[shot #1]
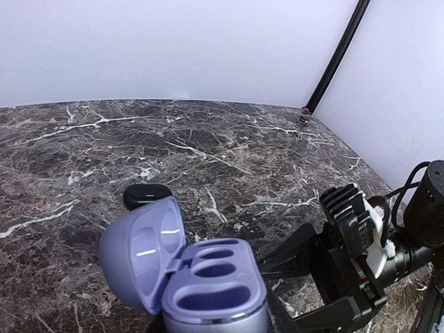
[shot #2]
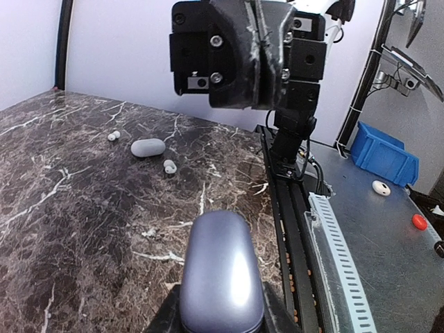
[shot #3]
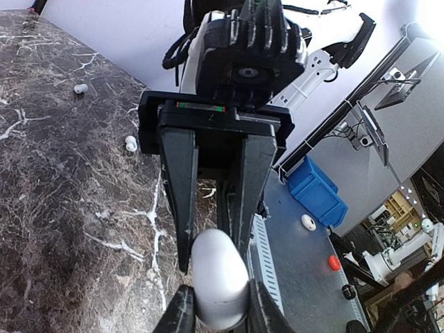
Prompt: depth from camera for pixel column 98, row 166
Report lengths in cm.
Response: 28.9 cm

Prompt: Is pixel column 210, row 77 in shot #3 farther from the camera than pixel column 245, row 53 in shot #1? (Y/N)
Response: N

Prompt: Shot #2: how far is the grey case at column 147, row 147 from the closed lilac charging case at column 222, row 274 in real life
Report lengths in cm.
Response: 37.3 cm

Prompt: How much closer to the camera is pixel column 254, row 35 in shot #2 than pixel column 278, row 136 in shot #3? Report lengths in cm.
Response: 7.7 cm

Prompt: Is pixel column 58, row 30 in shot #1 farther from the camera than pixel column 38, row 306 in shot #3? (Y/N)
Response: Y

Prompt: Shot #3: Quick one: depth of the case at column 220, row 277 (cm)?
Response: 8.6 cm

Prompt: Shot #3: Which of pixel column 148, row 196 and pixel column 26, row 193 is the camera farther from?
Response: pixel column 148, row 196

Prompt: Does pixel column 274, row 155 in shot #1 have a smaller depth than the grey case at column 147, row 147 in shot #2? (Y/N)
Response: N

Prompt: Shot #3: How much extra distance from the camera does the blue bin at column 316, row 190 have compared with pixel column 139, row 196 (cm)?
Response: 43.3 cm

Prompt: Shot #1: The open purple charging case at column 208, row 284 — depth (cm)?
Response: 5.5 cm

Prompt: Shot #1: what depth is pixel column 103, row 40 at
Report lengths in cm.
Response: 41.3 cm

